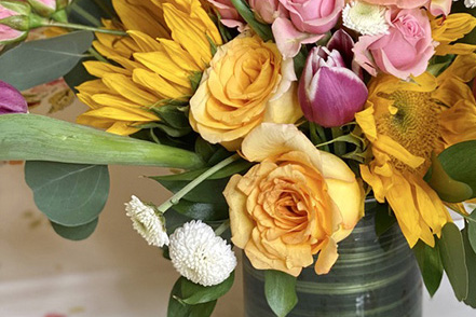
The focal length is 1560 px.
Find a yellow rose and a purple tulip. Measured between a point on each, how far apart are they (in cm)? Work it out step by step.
Yellow rose: at (291, 202), depth ≈ 89.4 cm
Purple tulip: at (331, 83), depth ≈ 86.4 cm
Offset across the image ≈ 7.1 cm
Depth offset = 89.4 − 86.4 = 3.0 cm
Distance = √(offset across the image² + depth offset²) = √(7.1² + 3.0²) = 7.7 cm
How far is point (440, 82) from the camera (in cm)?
92.5
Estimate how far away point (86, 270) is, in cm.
116.9
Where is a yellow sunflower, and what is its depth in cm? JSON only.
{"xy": [418, 139], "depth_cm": 92.4}
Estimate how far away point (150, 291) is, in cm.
114.7
